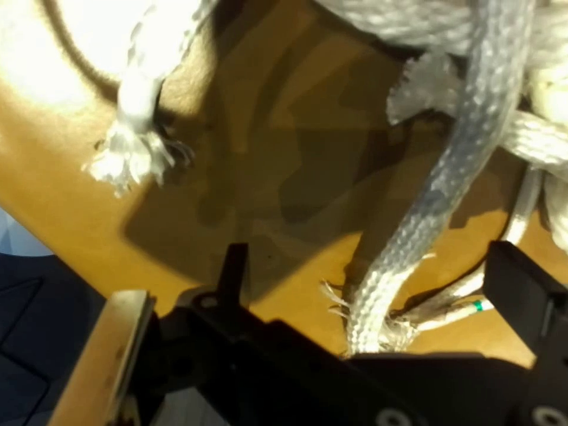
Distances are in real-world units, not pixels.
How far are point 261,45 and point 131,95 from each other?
46mm

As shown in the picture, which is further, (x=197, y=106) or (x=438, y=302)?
(x=438, y=302)

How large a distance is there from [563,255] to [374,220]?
86mm

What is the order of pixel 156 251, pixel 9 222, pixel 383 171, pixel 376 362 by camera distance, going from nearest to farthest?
pixel 376 362, pixel 383 171, pixel 156 251, pixel 9 222

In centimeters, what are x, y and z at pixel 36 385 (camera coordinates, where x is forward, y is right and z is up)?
(161.1, -90.7, -63.5)

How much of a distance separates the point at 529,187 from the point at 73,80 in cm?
17.3

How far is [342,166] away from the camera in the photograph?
0.167m

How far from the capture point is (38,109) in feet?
0.508

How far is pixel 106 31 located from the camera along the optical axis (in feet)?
0.460

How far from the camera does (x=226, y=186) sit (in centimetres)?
17.3

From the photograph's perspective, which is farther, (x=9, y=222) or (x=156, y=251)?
(x=9, y=222)

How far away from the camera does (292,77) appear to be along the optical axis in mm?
149

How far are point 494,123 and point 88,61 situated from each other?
0.131 metres

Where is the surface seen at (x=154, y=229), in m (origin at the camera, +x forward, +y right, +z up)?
(0.184, -0.055, -0.007)

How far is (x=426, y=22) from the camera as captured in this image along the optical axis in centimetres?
12.5

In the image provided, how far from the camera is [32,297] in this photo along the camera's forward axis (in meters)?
1.354

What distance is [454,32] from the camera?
0.406ft
